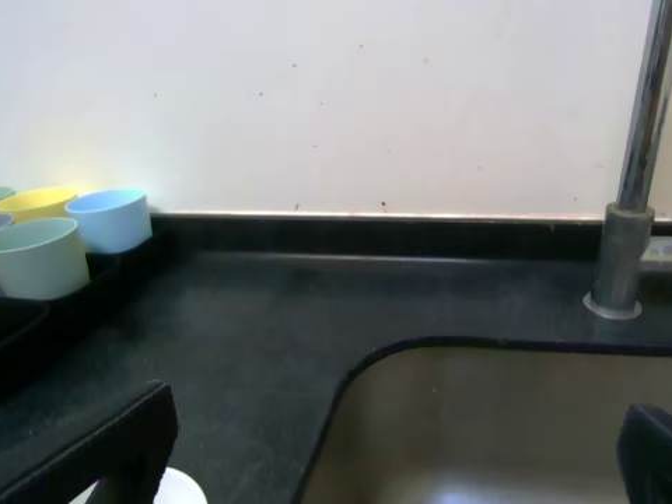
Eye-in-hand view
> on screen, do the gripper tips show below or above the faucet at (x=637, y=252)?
In the image, the gripper tips are below the faucet at (x=637, y=252).
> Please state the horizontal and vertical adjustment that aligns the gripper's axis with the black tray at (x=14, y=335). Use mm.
Go 293 millimetres to the left and 139 millimetres down.
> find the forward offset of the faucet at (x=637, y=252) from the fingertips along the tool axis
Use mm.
Still 268 millimetres.
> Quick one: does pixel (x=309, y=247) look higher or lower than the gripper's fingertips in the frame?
In the frame, pixel (x=309, y=247) appears higher than the gripper's fingertips.
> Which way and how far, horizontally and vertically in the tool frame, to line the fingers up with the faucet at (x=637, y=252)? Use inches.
To center the faucet at (x=637, y=252) on the tool axis, the gripper moves 8 inches to the right and 4 inches down.
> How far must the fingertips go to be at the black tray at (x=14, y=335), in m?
0.38 metres.
